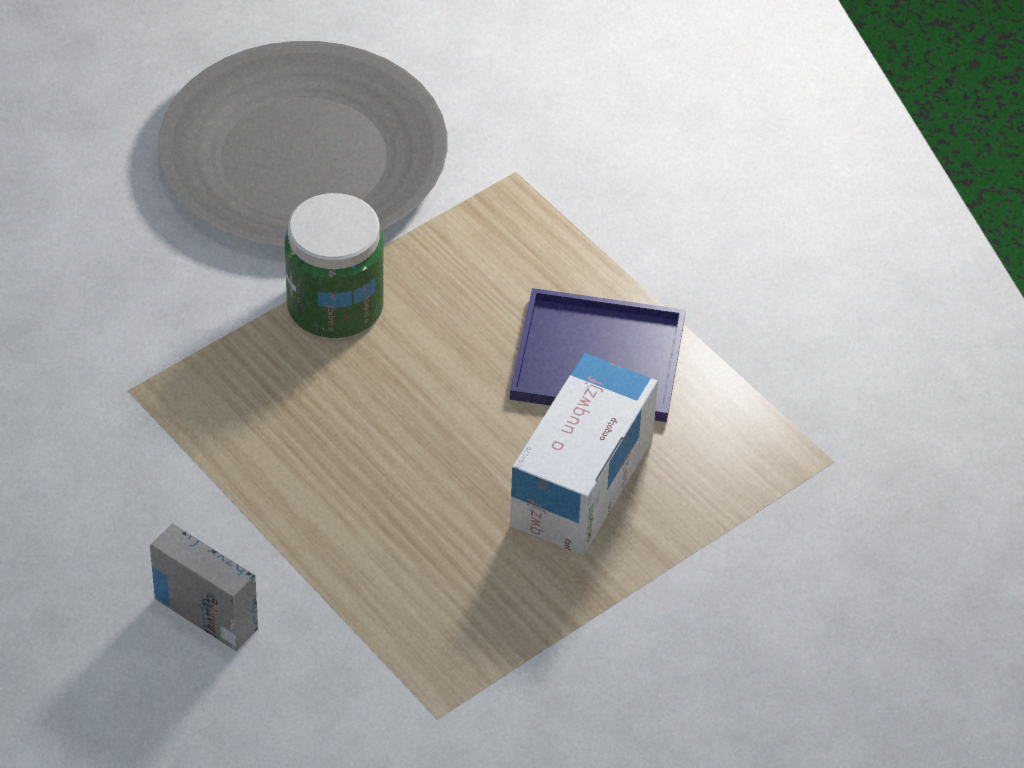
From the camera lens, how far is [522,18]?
2.978 meters

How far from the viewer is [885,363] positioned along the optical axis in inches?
107.01

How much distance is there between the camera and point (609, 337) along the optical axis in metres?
2.724

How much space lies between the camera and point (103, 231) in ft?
9.156

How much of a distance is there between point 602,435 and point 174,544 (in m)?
0.349

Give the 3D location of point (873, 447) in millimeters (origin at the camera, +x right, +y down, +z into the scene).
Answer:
(298, 52, 2659)

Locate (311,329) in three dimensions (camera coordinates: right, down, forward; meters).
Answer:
(-0.168, -0.046, 2.709)

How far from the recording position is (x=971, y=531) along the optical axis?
8.545 feet

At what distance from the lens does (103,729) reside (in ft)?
8.064

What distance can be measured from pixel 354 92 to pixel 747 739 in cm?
75.6

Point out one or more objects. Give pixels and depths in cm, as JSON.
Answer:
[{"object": "box", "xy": [204, 586], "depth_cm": 247.1}]

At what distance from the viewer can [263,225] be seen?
278.4 cm

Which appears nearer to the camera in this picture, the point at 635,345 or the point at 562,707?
the point at 562,707

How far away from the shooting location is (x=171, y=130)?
2.844 meters

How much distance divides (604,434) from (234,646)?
0.336 meters

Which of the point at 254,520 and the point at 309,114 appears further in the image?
the point at 309,114

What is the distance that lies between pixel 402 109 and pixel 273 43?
0.453 feet
